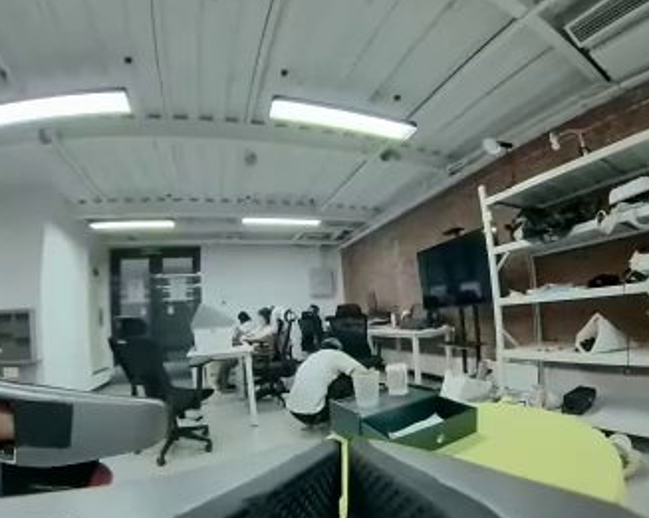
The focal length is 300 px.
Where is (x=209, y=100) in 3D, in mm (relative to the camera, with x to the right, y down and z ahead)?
(-1062, -1475, 2581)

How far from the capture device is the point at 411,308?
413.7 centimetres

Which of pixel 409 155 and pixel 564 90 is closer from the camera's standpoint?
pixel 564 90

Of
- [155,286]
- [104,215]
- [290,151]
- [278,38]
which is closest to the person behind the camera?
[278,38]

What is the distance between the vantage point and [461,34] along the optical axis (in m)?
1.937

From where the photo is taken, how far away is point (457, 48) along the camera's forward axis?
6.833 ft

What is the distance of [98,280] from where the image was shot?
506.4 centimetres

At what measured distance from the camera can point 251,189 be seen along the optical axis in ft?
15.018

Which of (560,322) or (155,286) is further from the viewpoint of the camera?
(155,286)

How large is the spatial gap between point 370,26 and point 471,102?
1416 mm

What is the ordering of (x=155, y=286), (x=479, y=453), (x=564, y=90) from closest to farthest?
1. (x=479, y=453)
2. (x=564, y=90)
3. (x=155, y=286)

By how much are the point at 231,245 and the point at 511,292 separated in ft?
17.058

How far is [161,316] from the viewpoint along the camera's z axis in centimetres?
550.3

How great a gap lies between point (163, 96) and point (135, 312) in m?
4.501

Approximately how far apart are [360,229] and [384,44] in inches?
160.67

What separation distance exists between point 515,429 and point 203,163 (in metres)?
4.021

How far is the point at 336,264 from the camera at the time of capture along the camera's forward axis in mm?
6604

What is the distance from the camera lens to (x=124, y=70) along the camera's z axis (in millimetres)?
2020

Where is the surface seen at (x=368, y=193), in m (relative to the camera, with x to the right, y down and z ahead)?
(0.730, -1.117, 5.044)

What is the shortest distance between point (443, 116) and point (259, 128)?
1.948 m

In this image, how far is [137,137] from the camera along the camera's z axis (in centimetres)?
264.2

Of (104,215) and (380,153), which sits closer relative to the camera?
(380,153)

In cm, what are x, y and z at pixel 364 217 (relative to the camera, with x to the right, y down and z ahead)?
(74.1, -79.1, 563.4)
